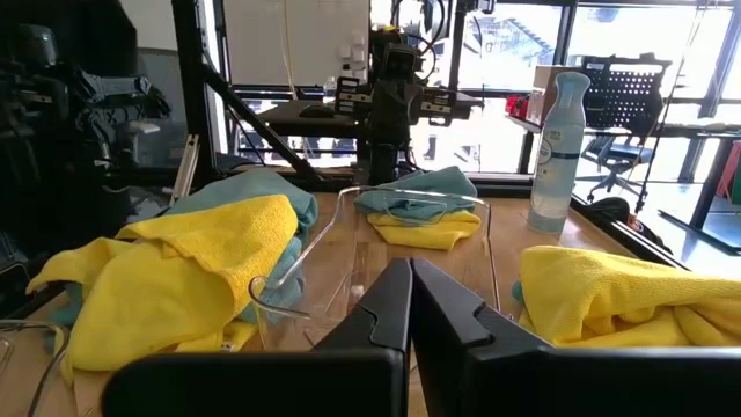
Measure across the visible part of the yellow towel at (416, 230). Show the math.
True size ≈ 15.4 cm
Edges: (380, 232), (478, 229)
Size in pixels = sqrt((478 - 380)^2 + (232 - 229)^2) = 98 px
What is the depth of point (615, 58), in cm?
219.8
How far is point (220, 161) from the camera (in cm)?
80.6
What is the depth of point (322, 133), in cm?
123.9
